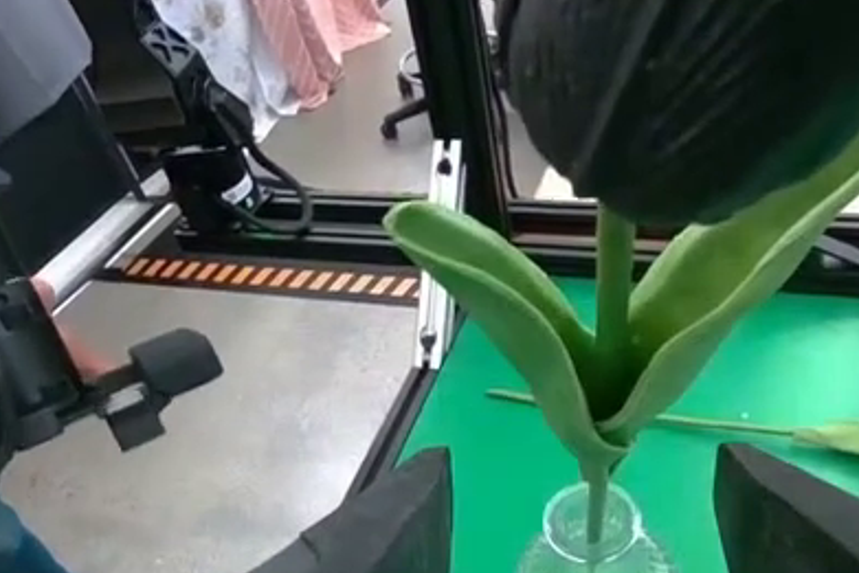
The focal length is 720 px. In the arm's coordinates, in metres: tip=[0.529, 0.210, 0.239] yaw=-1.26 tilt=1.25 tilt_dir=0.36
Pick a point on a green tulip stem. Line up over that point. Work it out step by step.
Green tulip stem: at (706, 422)
Spot straight below the gripper: below the picture
Gap right in the picture ≈ 0.075 m
Gap up in the picture ≈ 0.218 m
Picture right, in the arm's axes = (cos(yaw), sin(yaw)) = (cos(-1.26), sin(-1.26)) = (0.306, -0.952)
Picture up, in the arm's axes = (-sin(yaw), cos(yaw)) = (0.952, 0.306)
Move = gap right * picture right + gap up * picture up = 0.075 * (0.306, -0.952) + 0.218 * (0.952, 0.306) = (0.230, -0.005) m
Target = tip + move = (0.529, 0.210) + (0.230, -0.005) = (0.759, 0.205) m
Length of the move = sqrt(0.230^2 + (-0.005)^2) = 0.230 m
Lined up before the move (within 0.02 m)? 0.230 >= 0.02, so no
